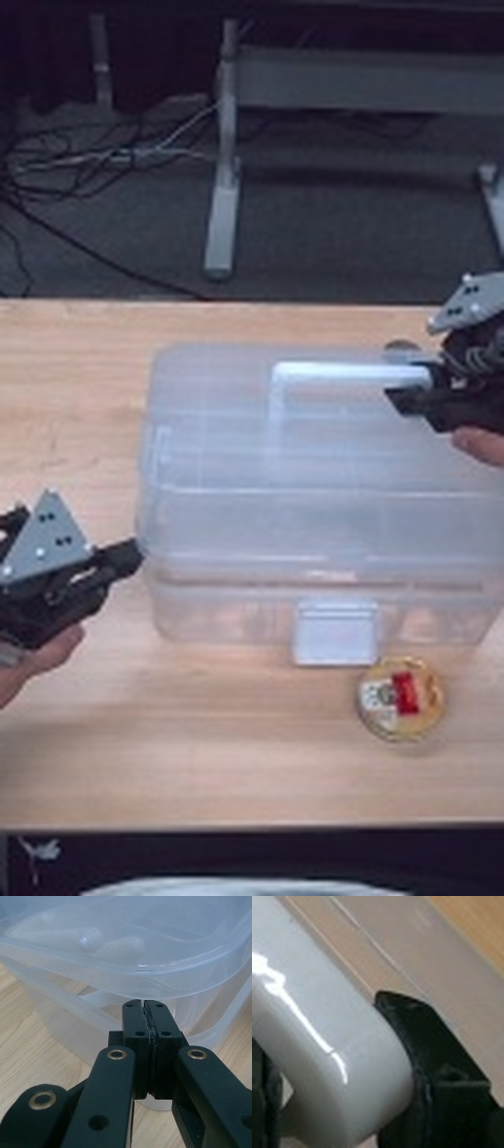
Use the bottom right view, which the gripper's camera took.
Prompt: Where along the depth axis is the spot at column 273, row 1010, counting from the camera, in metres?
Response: Its depth is about 0.081 m.

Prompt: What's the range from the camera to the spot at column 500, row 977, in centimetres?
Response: That's 41.4 cm.

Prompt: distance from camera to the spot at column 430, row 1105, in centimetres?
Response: About 7.8 cm.

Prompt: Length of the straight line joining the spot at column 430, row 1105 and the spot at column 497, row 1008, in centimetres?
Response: I'd say 33.0 cm.

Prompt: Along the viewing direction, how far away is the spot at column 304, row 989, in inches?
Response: Estimated at 3.3 in.

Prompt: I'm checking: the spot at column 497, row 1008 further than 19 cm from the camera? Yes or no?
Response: yes

